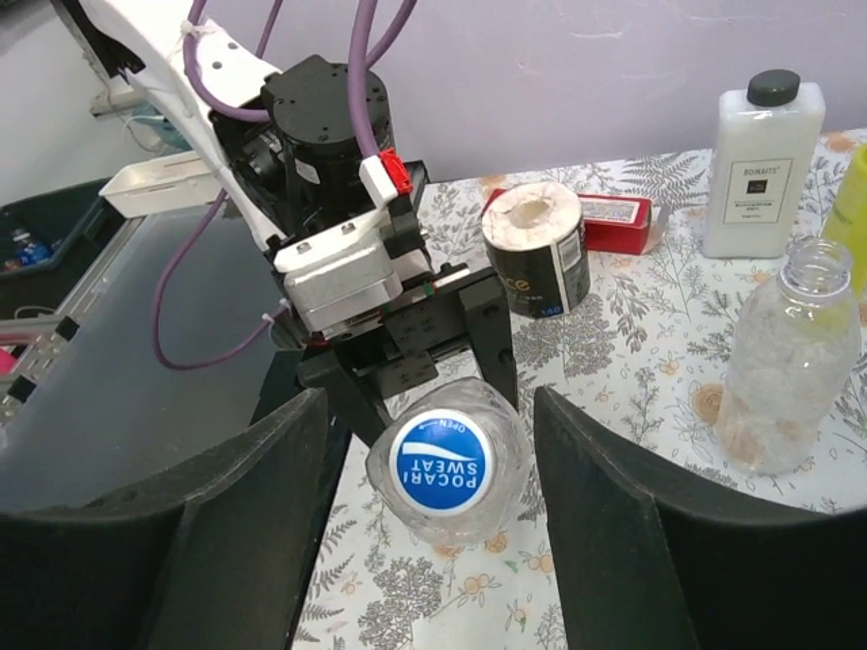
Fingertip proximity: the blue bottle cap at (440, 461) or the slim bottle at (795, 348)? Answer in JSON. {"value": "blue bottle cap"}
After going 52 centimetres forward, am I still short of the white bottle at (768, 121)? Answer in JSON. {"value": false}
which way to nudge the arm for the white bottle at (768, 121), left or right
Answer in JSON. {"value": "right"}
